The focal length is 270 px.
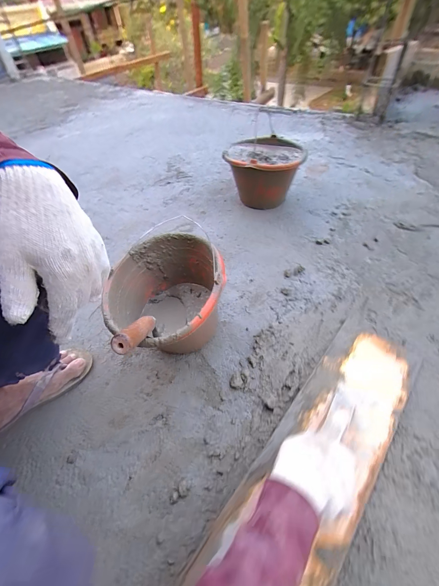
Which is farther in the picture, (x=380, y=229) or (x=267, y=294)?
(x=380, y=229)

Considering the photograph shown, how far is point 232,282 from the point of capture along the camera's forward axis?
70.7 cm

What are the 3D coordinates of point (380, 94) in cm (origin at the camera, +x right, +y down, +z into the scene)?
(83.7, -103.4, 140.1)

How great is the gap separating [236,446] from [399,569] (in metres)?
0.26

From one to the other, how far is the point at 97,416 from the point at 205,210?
702mm

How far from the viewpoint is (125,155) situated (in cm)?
126.6

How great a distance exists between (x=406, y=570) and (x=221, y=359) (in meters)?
0.39

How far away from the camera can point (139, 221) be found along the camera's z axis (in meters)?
0.92

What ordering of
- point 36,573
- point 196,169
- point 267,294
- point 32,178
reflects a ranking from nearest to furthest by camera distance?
point 36,573, point 32,178, point 267,294, point 196,169

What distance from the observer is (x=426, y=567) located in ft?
1.17

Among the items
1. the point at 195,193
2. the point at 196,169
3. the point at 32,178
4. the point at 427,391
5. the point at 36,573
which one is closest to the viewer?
the point at 36,573

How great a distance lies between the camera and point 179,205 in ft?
3.23

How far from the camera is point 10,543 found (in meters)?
0.13

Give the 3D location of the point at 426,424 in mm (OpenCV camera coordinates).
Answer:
(352, 223, 457)

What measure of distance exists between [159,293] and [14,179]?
1.379 ft

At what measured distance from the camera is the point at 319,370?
0.53 m

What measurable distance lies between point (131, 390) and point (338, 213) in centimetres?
80.0

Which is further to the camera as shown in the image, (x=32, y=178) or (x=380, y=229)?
(x=380, y=229)

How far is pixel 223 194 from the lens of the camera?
3.292 feet

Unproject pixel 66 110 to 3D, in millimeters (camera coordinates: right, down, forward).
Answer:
(-1057, -1257, 1860)

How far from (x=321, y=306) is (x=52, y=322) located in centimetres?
54.8

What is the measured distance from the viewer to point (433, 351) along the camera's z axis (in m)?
0.54

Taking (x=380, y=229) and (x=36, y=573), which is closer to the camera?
(x=36, y=573)
